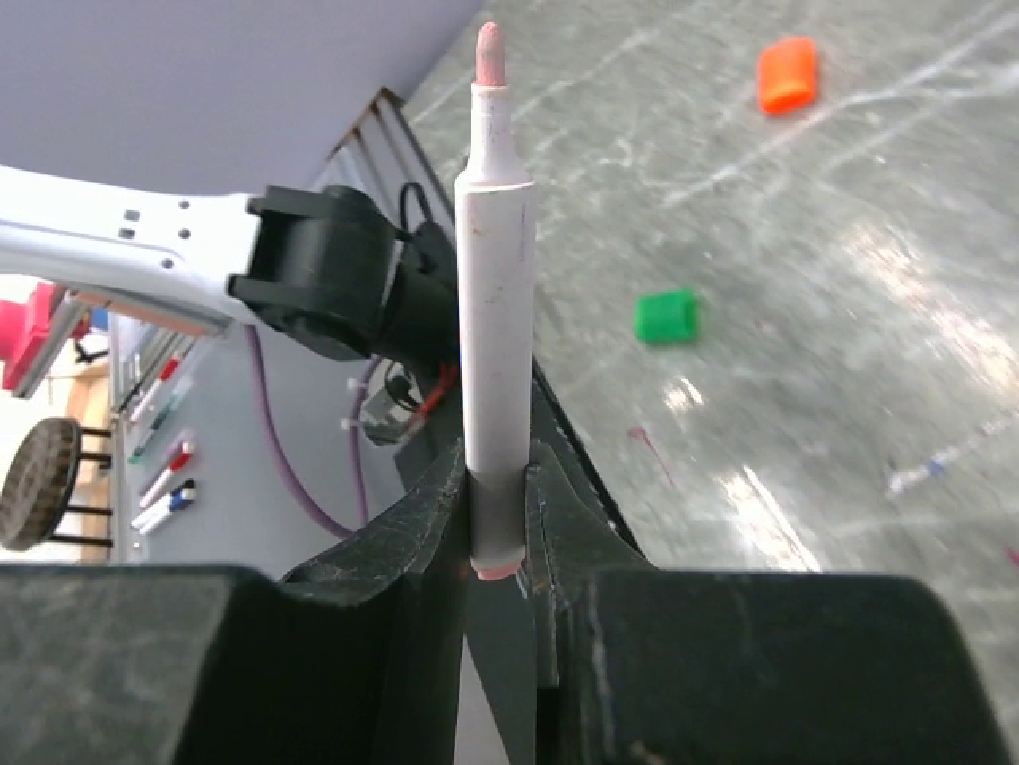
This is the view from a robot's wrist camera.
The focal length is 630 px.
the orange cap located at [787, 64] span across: 3 centimeters
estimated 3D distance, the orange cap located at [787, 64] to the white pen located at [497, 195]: 30 centimeters
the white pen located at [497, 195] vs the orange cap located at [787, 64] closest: the white pen
